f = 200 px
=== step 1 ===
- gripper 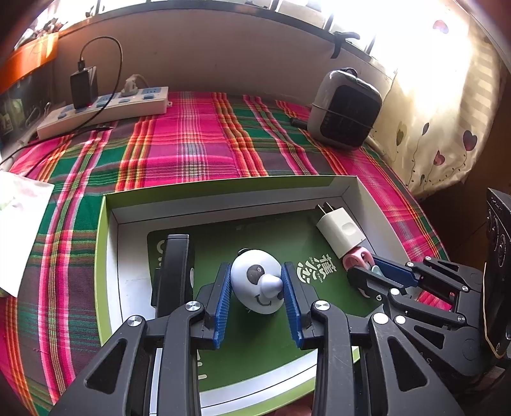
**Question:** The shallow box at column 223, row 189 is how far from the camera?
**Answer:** Somewhere near 5.7 inches.

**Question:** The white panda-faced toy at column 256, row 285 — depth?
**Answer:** Depth: 4.3 inches.

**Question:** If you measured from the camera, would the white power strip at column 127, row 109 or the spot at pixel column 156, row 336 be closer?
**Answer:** The spot at pixel column 156, row 336 is closer to the camera.

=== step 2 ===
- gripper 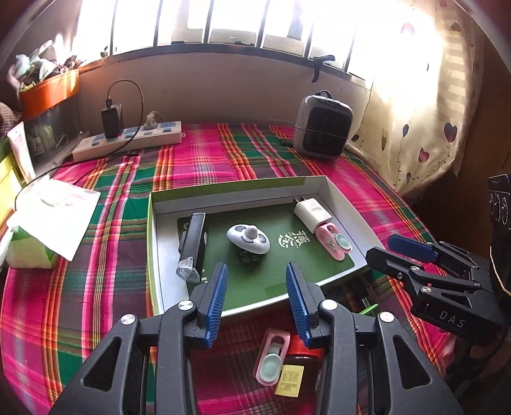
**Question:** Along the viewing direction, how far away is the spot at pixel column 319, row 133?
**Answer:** Maybe 14.0 inches.

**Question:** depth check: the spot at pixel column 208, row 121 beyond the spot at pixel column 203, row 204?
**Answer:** yes

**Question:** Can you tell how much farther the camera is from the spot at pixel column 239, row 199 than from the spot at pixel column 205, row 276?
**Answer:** About 2.8 inches.

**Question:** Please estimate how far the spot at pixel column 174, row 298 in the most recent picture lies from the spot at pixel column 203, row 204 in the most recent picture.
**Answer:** About 4.7 inches apart.

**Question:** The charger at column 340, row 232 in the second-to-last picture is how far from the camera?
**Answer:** It's about 6.3 inches away.

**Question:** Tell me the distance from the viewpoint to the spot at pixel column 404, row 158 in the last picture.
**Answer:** The depth is 18.3 inches.

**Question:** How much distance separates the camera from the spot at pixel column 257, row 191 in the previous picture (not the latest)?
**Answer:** Roughly 6.3 inches.

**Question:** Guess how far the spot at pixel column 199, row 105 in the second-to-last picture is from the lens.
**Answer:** It's about 11.5 inches away.

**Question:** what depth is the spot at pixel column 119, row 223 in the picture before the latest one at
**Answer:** Close to 5.1 inches.

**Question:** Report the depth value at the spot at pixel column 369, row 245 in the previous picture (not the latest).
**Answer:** Roughly 7.4 inches.

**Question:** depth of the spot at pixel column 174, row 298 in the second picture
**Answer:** 6.1 inches.

